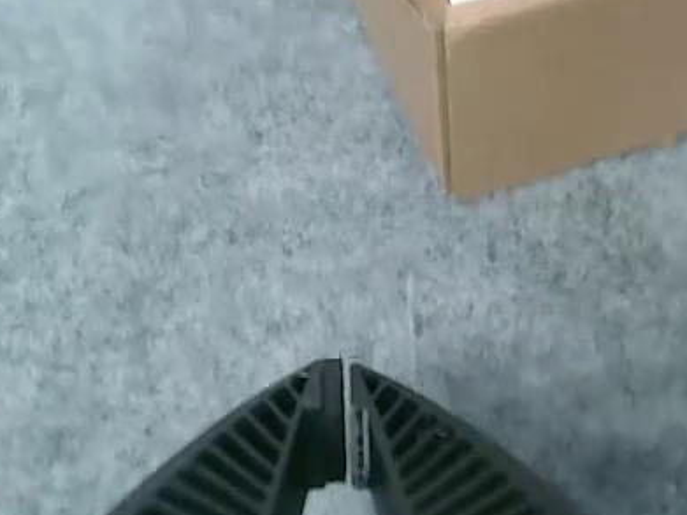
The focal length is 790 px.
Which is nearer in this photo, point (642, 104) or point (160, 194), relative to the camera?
point (642, 104)

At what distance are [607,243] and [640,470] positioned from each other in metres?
0.063

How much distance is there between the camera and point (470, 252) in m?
0.218

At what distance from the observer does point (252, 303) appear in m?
0.218

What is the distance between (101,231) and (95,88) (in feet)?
0.205

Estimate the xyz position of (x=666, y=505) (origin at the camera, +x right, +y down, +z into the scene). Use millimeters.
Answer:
(72, 55, 175)

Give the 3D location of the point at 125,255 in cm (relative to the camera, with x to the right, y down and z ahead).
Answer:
(-6.2, -0.1, 23.3)

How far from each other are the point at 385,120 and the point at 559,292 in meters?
0.082

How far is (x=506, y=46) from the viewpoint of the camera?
0.599 ft

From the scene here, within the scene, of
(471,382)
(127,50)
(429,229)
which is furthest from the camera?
(127,50)

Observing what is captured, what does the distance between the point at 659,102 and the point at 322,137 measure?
10.1 cm

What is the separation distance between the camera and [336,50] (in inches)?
10.74

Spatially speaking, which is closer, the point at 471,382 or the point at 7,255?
the point at 471,382

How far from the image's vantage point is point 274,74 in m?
0.269

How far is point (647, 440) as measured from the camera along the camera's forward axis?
183mm

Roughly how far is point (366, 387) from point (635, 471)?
0.304ft

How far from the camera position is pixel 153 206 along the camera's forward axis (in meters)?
0.242

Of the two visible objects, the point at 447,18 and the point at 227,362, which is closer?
the point at 447,18

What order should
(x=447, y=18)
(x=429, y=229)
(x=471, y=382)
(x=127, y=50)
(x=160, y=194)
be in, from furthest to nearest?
(x=127, y=50) > (x=160, y=194) > (x=429, y=229) > (x=471, y=382) > (x=447, y=18)

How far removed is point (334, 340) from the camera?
0.685 feet

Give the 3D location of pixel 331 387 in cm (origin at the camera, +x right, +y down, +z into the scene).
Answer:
(-0.2, 1.9, 11.9)

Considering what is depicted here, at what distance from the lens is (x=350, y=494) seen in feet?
0.610

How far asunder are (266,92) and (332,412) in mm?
170
